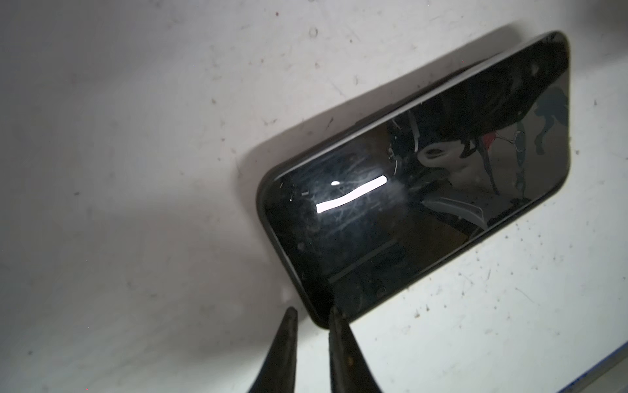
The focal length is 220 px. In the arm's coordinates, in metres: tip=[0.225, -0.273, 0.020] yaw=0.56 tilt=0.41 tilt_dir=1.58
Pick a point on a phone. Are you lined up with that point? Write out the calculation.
Phone: at (384, 201)
Where the gripper would land: (310, 319)
Offset right in the picture ~ 0.033 m
Offset up in the picture ~ 0.047 m
Picture right, in the arm's axes = (cos(yaw), sin(yaw)) = (cos(0.56), sin(0.56)) = (0.847, 0.531)
Picture up, in the arm's axes = (-sin(yaw), cos(yaw)) = (-0.531, 0.847)
Move = offset right * picture right + offset up * picture up = 0.033 * (0.847, 0.531) + 0.047 * (-0.531, 0.847) = (0.003, 0.057) m
New position = tip + move = (0.225, -0.273) + (0.003, 0.057) = (0.228, -0.216) m
Distance to move = sqrt(0.003**2 + 0.057**2) = 0.057 m
Lined up (within 0.02 m)? 0.057 >= 0.02, so no
